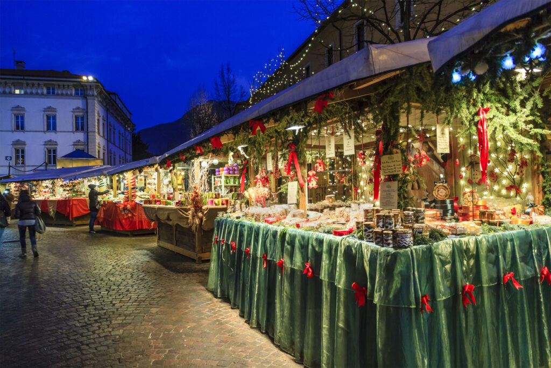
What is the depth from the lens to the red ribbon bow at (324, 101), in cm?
298.4
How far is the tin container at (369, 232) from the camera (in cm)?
258.0
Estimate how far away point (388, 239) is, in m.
2.35
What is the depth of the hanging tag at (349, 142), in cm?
398.0
